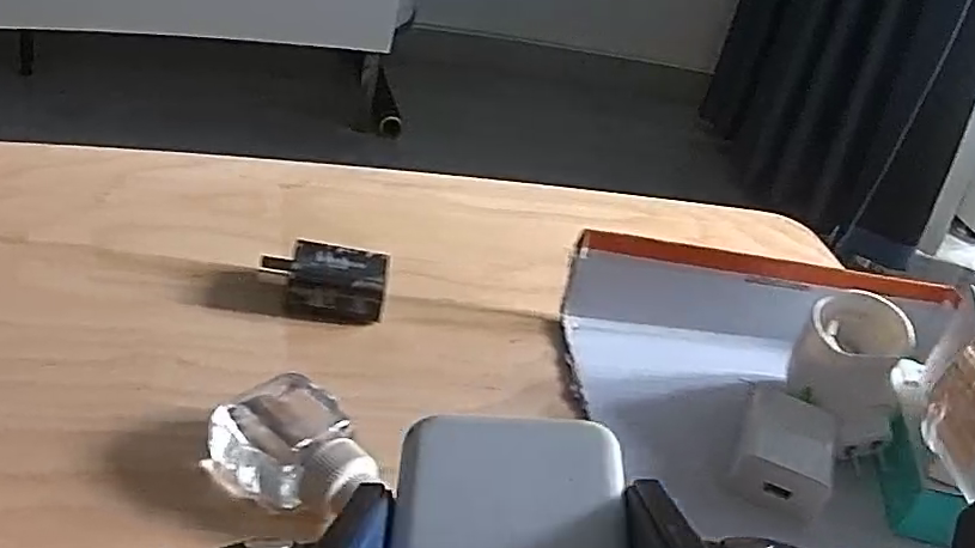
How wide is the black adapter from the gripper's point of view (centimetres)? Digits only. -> 3.4
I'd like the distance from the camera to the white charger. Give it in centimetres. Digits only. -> 14.2
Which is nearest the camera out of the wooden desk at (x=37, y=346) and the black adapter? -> wooden desk
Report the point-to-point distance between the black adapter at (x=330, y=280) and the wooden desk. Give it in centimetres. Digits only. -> 13.1
